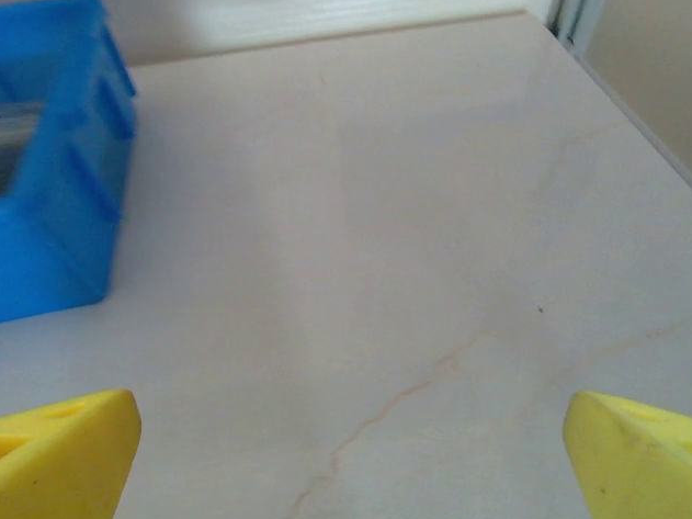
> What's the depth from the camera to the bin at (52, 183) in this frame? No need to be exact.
21 cm
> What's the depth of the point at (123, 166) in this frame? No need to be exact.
34 cm
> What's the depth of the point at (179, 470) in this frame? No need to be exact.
21 cm
